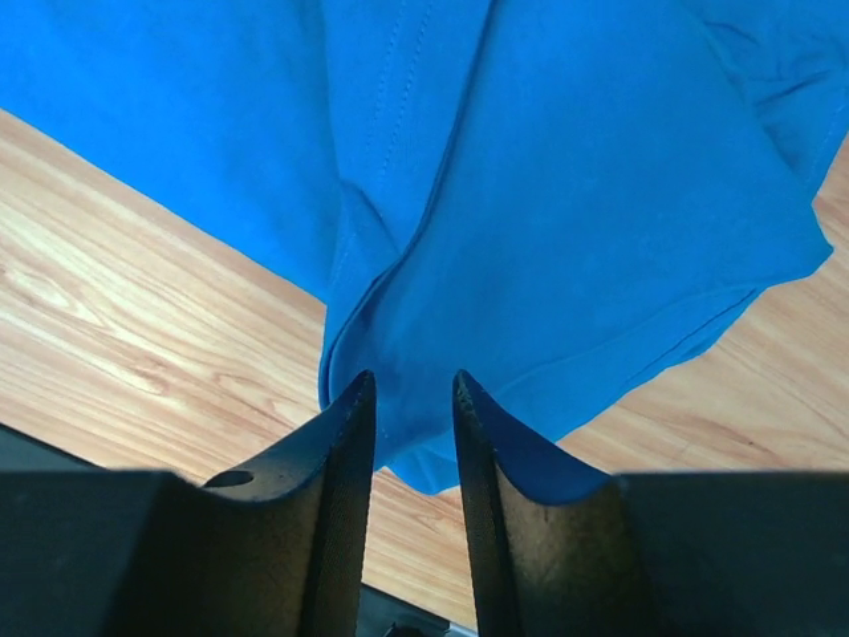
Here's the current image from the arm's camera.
The TCP must translate sideways to align with the blue cloth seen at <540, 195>, by thirty-eight millimetres to the right.
The forward offset of the blue cloth from the gripper's fingertips along the approach axis is forty-seven millimetres.
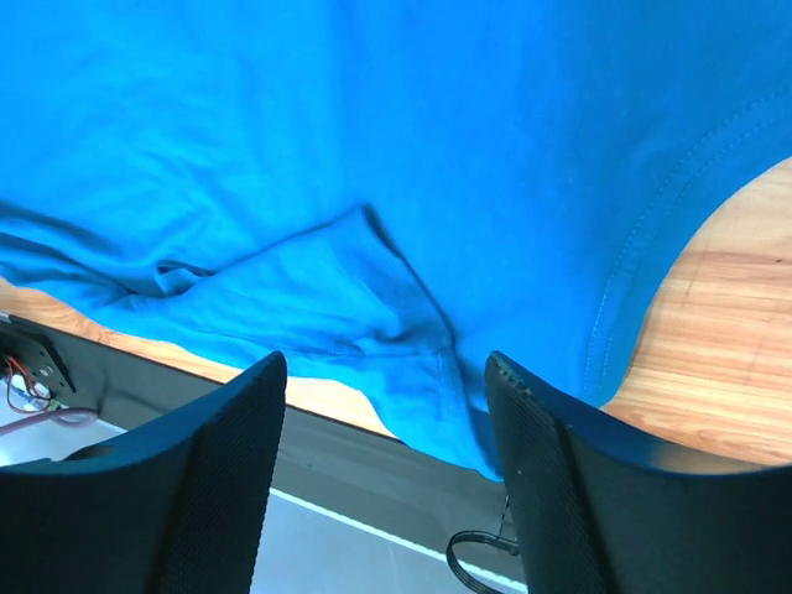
The forward offset of the blue cloth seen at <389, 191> from the gripper's fingertips along the approach axis is eighty-three millimetres.
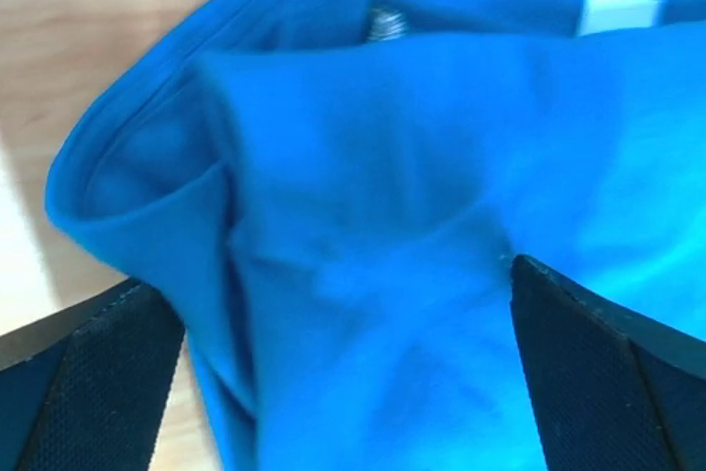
The forward offset of the small white tag seen at <608, 10> from the gripper's fingertips along the approach axis is fifty-six millimetres.
